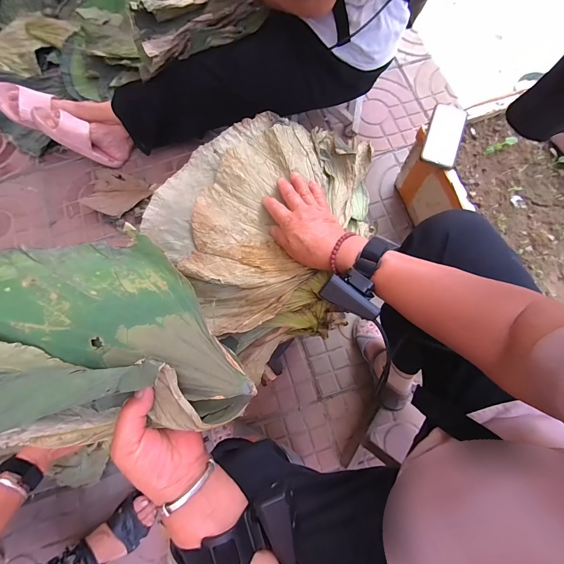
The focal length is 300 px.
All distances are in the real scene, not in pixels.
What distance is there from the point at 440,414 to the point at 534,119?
0.339m

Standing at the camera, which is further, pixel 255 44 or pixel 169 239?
pixel 255 44

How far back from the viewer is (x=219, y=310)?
42.7 cm

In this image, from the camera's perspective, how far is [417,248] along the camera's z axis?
1.485 feet

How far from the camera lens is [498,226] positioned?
67.6cm

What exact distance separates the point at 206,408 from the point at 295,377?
52.2 cm

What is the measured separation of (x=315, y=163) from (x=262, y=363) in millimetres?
324

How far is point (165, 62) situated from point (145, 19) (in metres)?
0.107

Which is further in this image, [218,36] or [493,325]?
[218,36]

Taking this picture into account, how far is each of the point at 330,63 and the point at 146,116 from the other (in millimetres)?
490

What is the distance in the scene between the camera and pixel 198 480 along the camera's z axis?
282 millimetres

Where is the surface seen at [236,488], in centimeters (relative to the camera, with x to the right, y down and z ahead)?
(-4.5, 20.5, 29.9)

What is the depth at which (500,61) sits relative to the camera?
107.7 cm

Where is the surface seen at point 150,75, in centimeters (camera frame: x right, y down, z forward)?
(-32.0, -50.2, 73.0)

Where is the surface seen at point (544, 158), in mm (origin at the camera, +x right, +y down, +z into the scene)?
(614, -290, 703)

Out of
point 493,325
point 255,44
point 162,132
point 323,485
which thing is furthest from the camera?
point 162,132

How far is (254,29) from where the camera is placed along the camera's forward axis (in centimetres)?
72.9

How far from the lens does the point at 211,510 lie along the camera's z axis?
27.2 centimetres

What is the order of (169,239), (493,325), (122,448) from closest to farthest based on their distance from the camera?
(122,448) < (493,325) < (169,239)

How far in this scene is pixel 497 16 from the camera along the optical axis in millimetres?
1032

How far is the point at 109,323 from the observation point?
0.910 ft

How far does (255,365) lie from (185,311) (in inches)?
7.44
